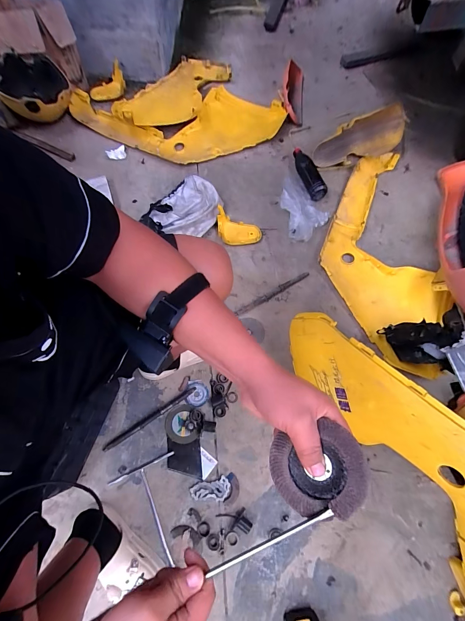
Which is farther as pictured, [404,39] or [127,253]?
[404,39]

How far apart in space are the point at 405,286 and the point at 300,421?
880 millimetres

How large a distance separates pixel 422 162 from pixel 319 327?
3.387 feet

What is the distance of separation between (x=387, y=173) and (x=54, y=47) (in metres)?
1.252

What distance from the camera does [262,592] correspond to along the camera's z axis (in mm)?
662

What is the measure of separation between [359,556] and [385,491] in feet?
0.571

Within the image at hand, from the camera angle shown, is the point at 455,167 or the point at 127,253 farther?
the point at 455,167

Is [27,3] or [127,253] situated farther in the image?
[27,3]

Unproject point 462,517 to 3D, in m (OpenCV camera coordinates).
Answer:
(0.426, 0.385, 0.522)

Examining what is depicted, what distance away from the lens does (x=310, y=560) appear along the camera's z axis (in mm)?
693

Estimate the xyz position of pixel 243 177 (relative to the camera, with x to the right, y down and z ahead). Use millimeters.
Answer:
(40, -505, 1155)

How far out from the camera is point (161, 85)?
1158mm

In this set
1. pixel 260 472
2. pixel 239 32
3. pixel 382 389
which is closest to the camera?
pixel 382 389

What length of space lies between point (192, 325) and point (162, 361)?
0.054 m

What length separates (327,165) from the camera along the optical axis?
1207mm

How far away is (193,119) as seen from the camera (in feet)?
3.607

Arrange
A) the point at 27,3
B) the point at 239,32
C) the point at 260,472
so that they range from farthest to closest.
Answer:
1. the point at 239,32
2. the point at 27,3
3. the point at 260,472

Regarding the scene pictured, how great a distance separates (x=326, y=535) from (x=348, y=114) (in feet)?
5.221

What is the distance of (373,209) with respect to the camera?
114.2 cm

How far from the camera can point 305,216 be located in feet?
3.465

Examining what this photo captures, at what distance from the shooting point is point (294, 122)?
1.215 metres

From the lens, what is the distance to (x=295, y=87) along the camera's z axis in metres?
1.257

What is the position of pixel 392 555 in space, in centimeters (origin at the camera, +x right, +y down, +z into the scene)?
(40.8, 62.8, 70.7)
